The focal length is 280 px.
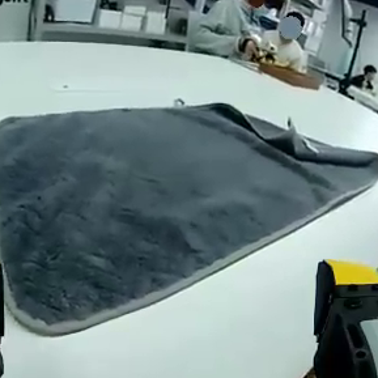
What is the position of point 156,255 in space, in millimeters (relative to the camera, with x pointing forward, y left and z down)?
(227, 26, 56)

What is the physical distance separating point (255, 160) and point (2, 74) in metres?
0.559

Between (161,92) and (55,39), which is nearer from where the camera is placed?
(161,92)

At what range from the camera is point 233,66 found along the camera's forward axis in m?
1.248

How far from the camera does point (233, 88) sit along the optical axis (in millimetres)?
826

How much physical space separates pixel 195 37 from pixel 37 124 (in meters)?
1.607

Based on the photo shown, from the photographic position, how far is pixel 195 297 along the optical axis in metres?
0.208

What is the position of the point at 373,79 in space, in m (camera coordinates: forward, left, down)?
(3.315, -2.898, -1.502)

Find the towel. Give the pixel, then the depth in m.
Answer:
[150, 210], 0.268 m

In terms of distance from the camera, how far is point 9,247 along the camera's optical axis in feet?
0.583

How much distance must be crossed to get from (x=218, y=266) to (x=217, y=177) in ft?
0.458

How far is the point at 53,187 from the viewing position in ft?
0.808

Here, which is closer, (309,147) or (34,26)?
(309,147)

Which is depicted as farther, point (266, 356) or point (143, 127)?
point (143, 127)

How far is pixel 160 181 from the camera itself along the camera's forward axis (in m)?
0.309

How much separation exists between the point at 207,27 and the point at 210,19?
6.1 cm

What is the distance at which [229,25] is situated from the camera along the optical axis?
55.81 inches

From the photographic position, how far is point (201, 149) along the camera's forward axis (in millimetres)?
401
